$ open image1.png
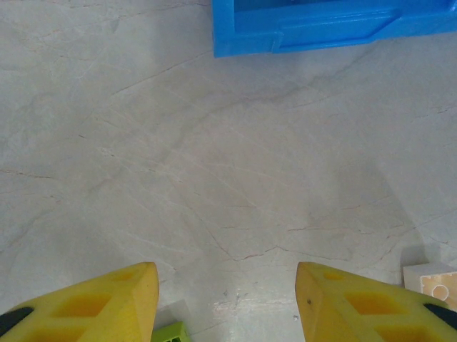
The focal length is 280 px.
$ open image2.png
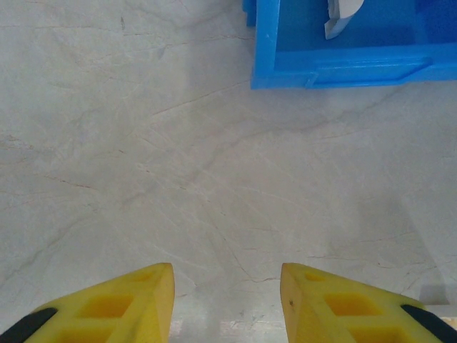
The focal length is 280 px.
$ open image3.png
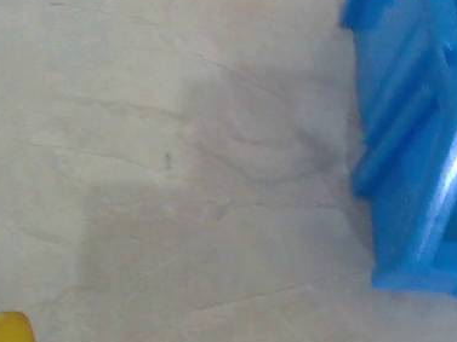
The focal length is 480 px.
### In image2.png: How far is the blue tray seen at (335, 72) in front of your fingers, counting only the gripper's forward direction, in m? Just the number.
0.13

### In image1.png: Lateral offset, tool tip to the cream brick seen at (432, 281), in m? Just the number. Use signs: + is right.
0.16

